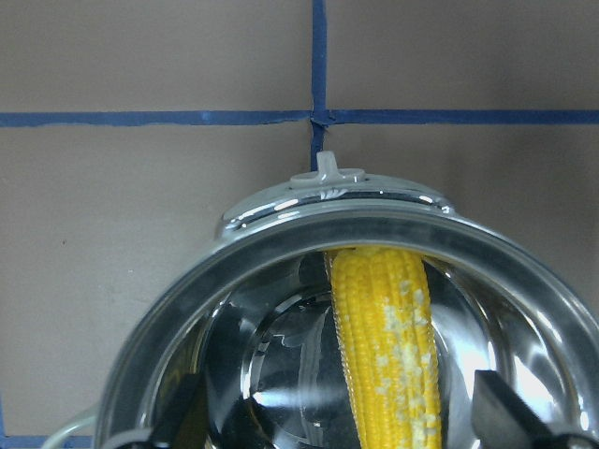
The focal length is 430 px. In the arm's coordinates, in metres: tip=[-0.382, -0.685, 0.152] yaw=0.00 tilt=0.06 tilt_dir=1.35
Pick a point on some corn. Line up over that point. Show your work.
Corn: pixel (381, 301)
Going straight down, the gripper lands at: (321, 307)
Offset right in the image ~ 0.028 m
Offset up in the image ~ 0.015 m
Image right, in the arm's axes = (cos(yaw), sin(yaw)) = (cos(0.00), sin(0.00)) = (1.000, 0.000)
Image up, in the arm's axes = (-sin(yaw), cos(yaw)) = (0.000, 1.000)
Move = offset right * image right + offset up * image up = 0.028 * (1.000, 0.000) + 0.015 * (0.000, 1.000) = (0.028, 0.015) m
New position = tip + move = (-0.382, -0.685) + (0.028, 0.015) = (-0.354, -0.670) m
Distance to move = sqrt(0.028**2 + 0.015**2) = 0.032 m
Lined up to begin with (within 0.02 m)? 0.032 >= 0.02, so no
